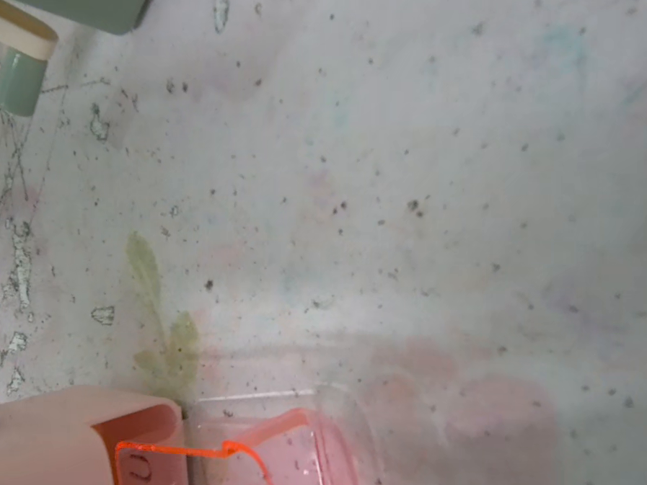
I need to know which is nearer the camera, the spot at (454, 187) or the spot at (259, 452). The spot at (454, 187) is closer to the camera.
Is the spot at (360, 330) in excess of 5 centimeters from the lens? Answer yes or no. Yes.
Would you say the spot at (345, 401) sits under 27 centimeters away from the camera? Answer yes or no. Yes.
